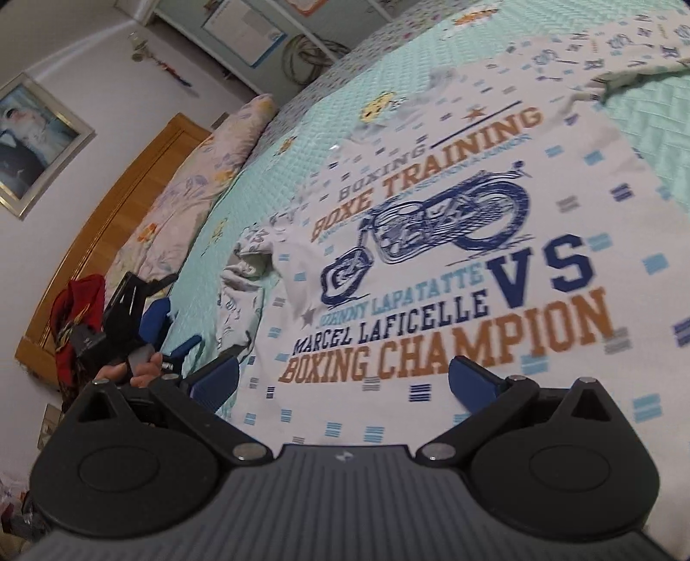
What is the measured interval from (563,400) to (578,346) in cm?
6.5

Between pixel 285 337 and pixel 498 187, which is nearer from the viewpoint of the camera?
pixel 498 187

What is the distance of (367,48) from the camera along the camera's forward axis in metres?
1.001

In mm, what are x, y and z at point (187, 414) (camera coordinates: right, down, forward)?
(-39, 33, 67)

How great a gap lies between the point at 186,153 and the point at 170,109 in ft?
1.863

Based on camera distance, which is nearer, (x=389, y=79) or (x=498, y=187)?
(x=498, y=187)

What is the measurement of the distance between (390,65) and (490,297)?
65.9 centimetres

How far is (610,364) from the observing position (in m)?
0.097

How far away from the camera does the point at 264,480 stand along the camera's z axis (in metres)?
0.048

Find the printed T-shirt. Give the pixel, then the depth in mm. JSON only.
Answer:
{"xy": [453, 225], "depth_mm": 211}

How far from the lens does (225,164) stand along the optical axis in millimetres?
1285

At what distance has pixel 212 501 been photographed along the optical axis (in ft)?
0.132

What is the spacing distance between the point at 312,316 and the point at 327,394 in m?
0.082

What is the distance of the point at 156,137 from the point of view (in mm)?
1598

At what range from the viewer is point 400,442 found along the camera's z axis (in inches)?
6.00

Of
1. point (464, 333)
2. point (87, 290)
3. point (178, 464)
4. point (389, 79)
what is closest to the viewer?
point (178, 464)

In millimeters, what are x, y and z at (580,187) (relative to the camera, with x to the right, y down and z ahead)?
(137, -55, 147)

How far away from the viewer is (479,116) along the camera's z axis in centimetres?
25.2
